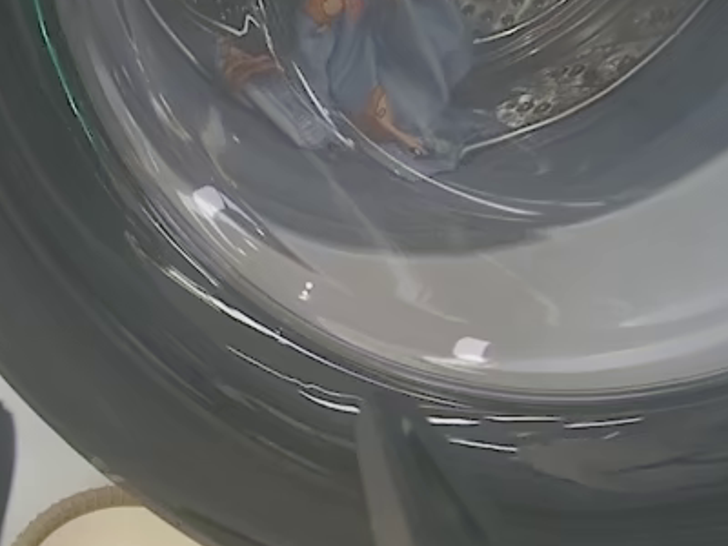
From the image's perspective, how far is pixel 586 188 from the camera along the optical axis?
1.335 ft

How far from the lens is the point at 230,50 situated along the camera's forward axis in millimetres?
409

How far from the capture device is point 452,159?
1.420 ft

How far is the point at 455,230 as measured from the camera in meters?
0.401

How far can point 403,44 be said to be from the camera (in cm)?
42.6

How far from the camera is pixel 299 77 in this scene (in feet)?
1.383

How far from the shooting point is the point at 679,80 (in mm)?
398

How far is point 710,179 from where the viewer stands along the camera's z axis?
0.407 m
